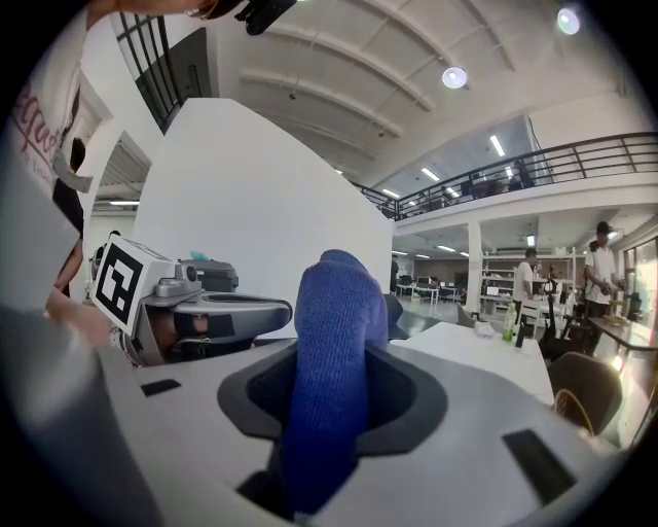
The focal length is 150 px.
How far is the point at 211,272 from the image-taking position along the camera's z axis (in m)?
0.976

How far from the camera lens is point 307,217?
2022mm

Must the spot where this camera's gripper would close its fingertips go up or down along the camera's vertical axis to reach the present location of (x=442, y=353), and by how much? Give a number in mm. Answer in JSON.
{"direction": "down", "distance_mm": 372}

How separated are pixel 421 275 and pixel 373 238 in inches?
271.73

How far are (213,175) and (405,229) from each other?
4.829m

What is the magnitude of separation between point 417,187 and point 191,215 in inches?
337.09

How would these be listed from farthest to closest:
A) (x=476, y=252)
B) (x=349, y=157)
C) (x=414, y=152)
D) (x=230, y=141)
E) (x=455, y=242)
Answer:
(x=349, y=157)
(x=455, y=242)
(x=414, y=152)
(x=476, y=252)
(x=230, y=141)

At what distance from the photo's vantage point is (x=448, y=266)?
22.126 ft

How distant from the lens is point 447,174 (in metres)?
5.297

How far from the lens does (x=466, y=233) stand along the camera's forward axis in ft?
12.829

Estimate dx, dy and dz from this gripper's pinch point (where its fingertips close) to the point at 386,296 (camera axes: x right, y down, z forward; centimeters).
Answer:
(71.0, 39.4, 184.4)

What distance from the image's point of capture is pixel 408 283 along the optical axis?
7.564m

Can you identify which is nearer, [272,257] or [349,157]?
[272,257]

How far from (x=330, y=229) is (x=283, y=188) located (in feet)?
2.767

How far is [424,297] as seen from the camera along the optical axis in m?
7.018

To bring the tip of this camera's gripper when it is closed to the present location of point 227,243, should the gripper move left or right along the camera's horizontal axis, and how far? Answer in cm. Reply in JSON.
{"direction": "left", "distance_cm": 119.0}

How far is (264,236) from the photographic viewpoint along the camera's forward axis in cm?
176.9

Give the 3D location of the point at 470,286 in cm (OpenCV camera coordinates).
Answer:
(290.7, 50.2, 261.8)

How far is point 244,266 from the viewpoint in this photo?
1.663 meters

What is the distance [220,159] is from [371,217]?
2.363 metres

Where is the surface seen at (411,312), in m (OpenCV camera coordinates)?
(2.458, 1.536, 4.388)

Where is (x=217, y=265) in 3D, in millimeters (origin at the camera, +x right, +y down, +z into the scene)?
(-992, 19, 1162)

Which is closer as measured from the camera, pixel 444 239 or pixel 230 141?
pixel 230 141

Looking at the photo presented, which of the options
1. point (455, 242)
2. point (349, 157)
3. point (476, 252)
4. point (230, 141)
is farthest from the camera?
point (349, 157)

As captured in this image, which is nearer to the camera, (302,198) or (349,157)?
(302,198)

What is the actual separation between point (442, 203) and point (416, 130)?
283.1 cm

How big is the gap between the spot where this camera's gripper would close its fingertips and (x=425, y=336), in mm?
962
